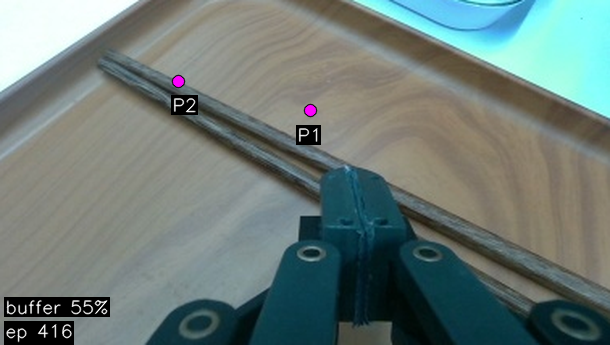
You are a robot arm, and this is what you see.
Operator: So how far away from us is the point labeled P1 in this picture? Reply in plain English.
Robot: The depth is 0.134 m.
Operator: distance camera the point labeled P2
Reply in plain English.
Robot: Maybe 0.138 m.
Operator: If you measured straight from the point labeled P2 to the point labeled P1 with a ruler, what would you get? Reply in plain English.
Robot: Around 0.053 m.
